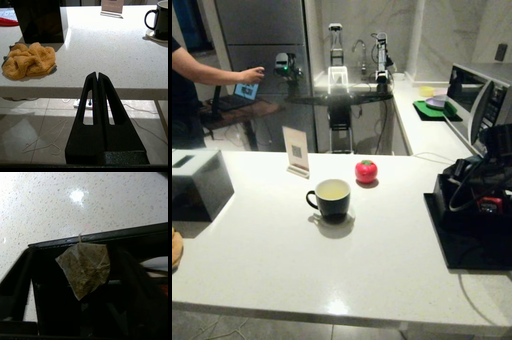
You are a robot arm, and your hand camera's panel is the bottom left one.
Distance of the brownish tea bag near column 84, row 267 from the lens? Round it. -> 11 centimeters
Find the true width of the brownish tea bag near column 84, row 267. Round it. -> 4 centimeters
